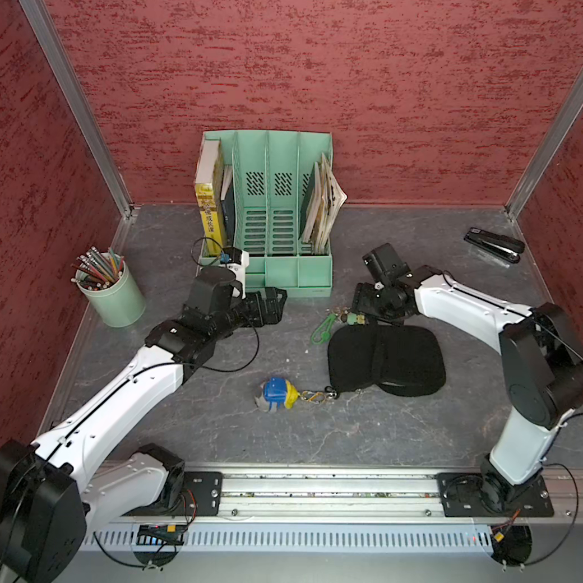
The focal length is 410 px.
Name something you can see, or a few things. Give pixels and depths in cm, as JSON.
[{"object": "leaning paper booklets", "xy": [328, 198], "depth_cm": 94.9}, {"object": "black stapler", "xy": [512, 249], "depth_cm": 109.1}, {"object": "colored pencils bundle", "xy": [95, 270], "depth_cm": 91.0}, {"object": "green pencil cup", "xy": [109, 288], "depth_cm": 86.0}]
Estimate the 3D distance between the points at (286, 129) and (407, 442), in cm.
78.0
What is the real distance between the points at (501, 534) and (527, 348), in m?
0.468
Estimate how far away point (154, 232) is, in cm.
117.4
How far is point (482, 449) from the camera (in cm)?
80.9
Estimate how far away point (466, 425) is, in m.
0.840
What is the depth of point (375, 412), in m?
0.858
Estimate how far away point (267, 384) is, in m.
0.821
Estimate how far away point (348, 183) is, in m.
1.195
